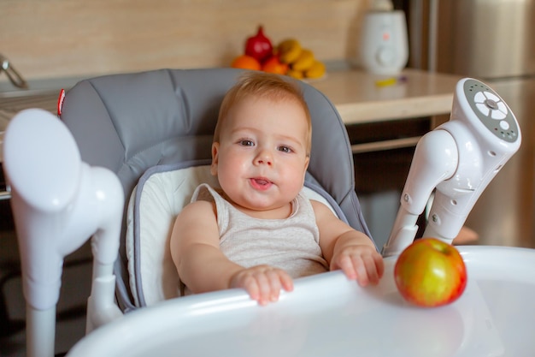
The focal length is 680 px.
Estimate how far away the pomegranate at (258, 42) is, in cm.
215.8
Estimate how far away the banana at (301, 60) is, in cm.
214.8
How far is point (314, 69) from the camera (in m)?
2.179
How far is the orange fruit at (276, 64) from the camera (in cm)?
210.9
